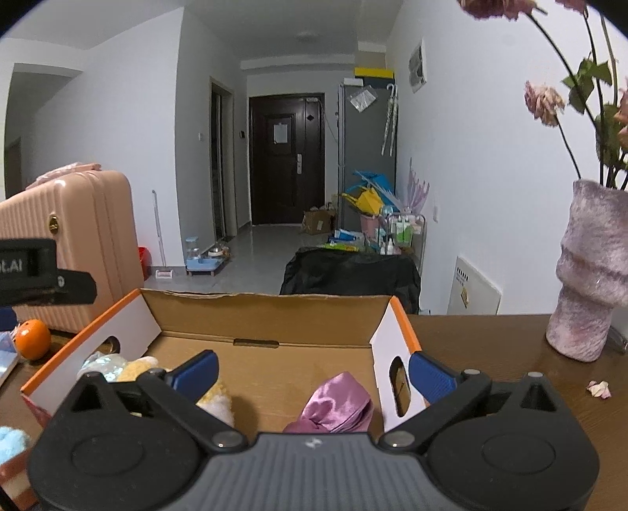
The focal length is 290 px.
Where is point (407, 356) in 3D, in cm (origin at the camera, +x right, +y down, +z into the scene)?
(7.9, 8.4, 22.8)

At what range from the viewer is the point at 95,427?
45 mm

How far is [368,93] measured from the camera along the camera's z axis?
2.462 m

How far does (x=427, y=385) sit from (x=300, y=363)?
0.747 feet

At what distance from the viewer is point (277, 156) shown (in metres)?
4.408

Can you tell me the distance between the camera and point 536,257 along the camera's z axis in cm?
66.2

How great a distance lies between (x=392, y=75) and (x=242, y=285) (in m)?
2.529

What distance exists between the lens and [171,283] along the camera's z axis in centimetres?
254.4

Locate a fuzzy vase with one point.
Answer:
[590,275]

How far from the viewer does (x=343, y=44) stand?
319.3 cm

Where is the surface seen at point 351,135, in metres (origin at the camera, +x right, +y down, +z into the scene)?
(0.351, -1.142, 2.610)

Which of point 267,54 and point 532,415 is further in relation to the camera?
point 267,54

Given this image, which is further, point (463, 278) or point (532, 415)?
point (463, 278)

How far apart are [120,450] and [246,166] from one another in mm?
4685

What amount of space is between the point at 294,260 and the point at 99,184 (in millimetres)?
815

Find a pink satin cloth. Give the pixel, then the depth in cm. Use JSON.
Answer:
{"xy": [334, 405], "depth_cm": 19.0}

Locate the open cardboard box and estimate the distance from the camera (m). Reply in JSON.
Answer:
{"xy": [271, 314], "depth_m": 0.333}

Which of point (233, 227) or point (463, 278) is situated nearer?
point (463, 278)

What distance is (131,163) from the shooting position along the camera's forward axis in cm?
231.0

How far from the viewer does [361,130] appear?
258.9 cm
